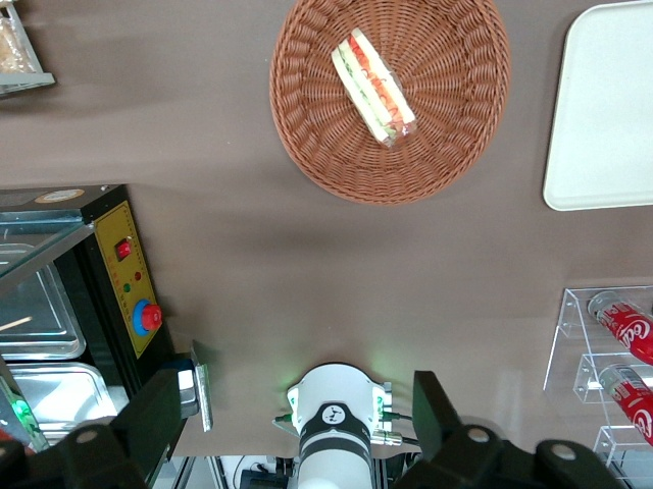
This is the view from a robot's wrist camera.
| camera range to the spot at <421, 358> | 0.74 m |
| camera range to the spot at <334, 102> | 0.53 m |
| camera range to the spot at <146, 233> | 0.65 m |
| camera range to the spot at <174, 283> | 0.69 m |
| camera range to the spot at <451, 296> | 0.68 m |
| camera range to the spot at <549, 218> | 0.61 m |
